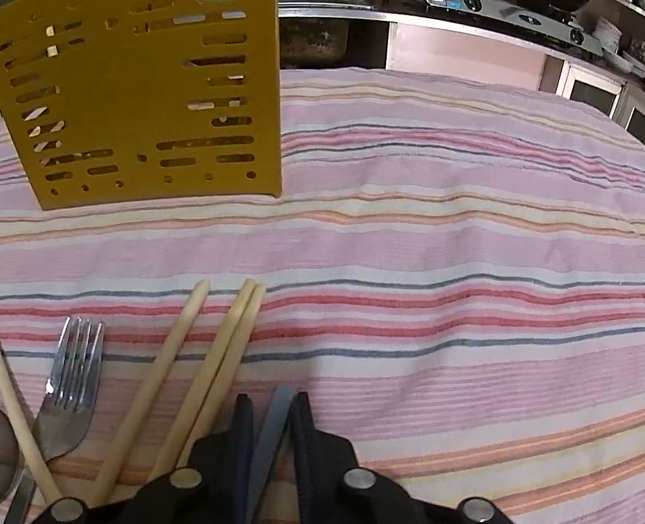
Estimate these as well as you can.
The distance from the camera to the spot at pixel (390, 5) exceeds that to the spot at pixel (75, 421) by 78.4 cm.
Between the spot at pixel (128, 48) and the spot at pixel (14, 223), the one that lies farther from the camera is the spot at pixel (14, 223).
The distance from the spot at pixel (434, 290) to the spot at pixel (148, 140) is 15.2 cm.
